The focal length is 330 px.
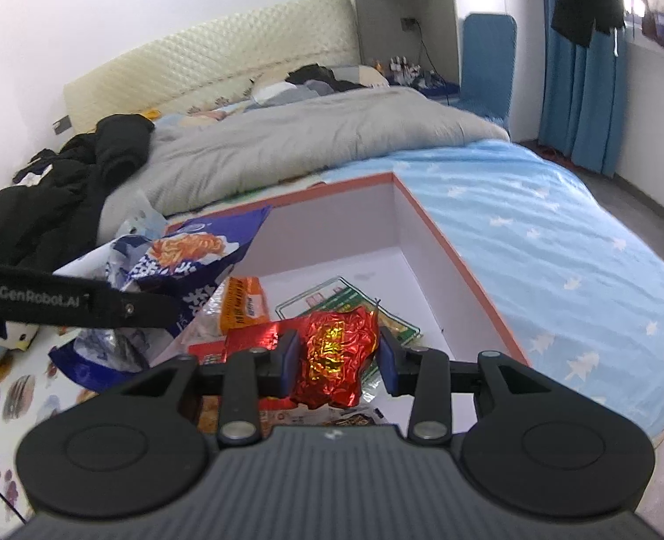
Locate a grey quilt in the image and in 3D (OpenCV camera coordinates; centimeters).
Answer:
(308, 140), at (-5.1, -28.2, 67.2)

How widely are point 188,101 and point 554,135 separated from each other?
228.6 centimetres

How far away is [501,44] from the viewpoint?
1.064 meters

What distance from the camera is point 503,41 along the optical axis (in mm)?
1043

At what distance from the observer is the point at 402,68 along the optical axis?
5.476 ft

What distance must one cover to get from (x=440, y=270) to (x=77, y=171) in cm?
87.7

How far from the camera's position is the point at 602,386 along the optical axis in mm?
227

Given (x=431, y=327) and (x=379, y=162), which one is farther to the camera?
(x=379, y=162)

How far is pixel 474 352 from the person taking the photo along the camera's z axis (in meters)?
0.244

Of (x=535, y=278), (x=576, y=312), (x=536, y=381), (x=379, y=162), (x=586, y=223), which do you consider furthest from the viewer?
(x=379, y=162)

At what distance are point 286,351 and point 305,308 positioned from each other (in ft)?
0.941

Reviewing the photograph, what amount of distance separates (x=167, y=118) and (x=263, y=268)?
875 mm

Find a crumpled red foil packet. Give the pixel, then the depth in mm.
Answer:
(337, 360), 125 mm

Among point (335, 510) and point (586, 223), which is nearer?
point (335, 510)

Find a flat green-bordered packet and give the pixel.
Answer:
[352, 303]

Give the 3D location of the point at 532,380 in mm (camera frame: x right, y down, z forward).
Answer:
(52, 29, 70)

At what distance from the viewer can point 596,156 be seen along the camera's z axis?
1.405 meters

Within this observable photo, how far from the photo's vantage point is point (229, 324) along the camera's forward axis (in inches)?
14.07

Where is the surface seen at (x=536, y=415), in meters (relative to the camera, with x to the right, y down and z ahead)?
(0.043, 0.031, 0.054)

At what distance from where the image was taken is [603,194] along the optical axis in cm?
135.9
